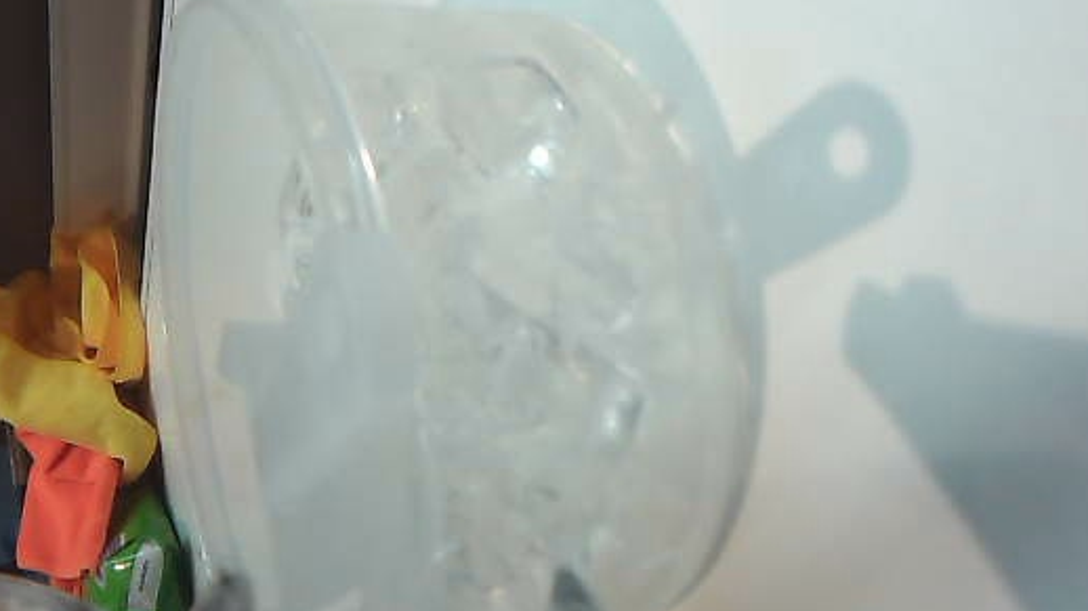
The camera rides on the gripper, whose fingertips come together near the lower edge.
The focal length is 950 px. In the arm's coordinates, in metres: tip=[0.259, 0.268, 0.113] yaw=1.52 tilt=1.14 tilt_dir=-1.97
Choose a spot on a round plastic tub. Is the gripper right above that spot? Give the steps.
Round plastic tub: at (454, 357)
Going straight down, the gripper lands at: (996, 430)
Offset right in the picture ≈ -0.050 m
Offset up in the picture ≈ 0.000 m
Picture right, in the arm's axes = (cos(yaw), sin(yaw)) = (cos(1.52), sin(1.52)) = (0.051, 0.999)
Picture up, in the arm's axes = (-sin(yaw), cos(yaw)) = (-0.999, 0.051)
Move = offset right · picture right + offset up · picture up = -0.050 · (0.051, 0.999) + 0.000 · (-0.999, 0.051) = (-0.003, -0.050) m
New position = tip + move = (0.259, 0.268) + (-0.003, -0.050) = (0.256, 0.218) m
Length of the move = √((-0.003)² + (-0.050)²) = 0.050 m
Lined up (within 0.02 m)? 0.050 ≥ 0.02, so no
